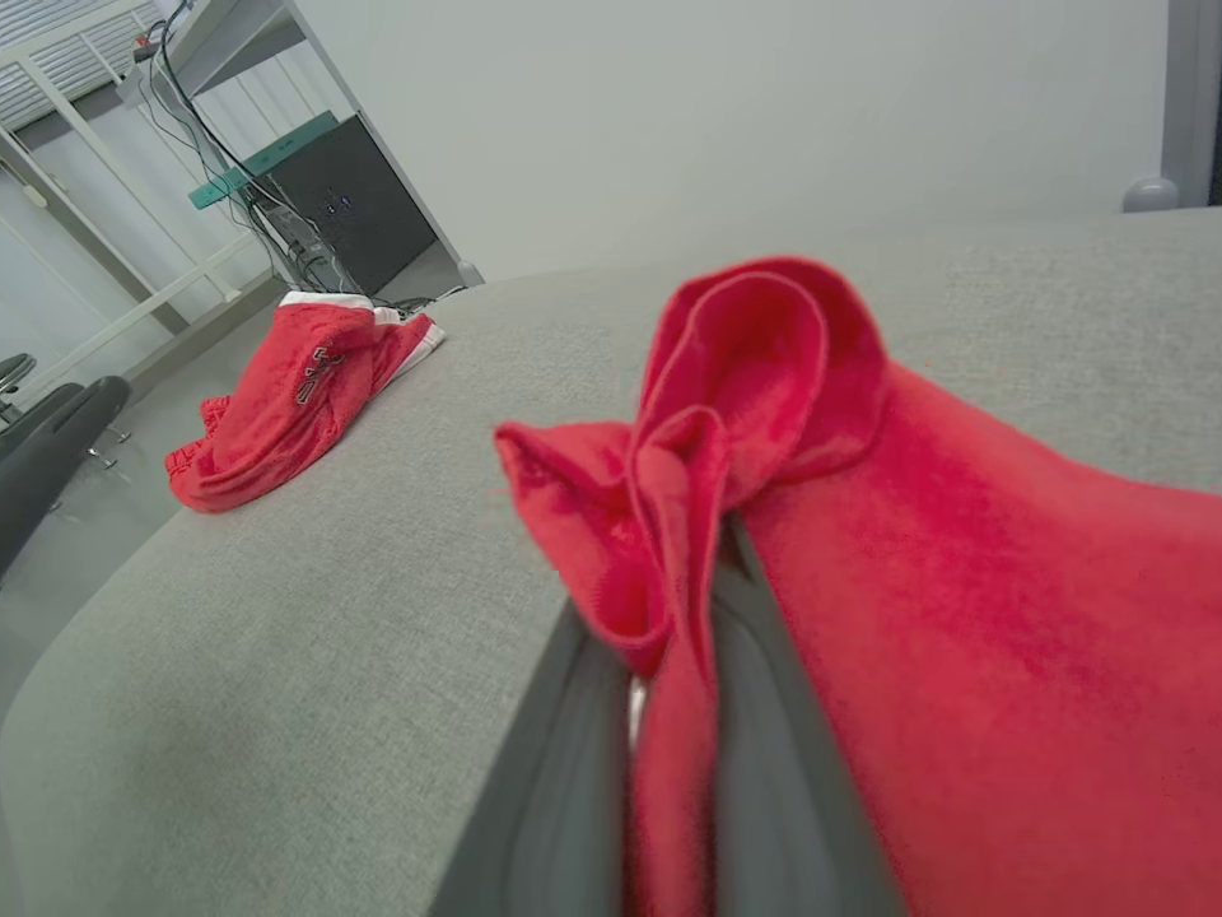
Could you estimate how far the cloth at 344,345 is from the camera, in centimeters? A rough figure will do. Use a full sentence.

The cloth at 344,345 is at a depth of 43 cm.

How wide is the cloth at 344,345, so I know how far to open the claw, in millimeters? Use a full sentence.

Edge to edge, the cloth at 344,345 spans 81 mm.

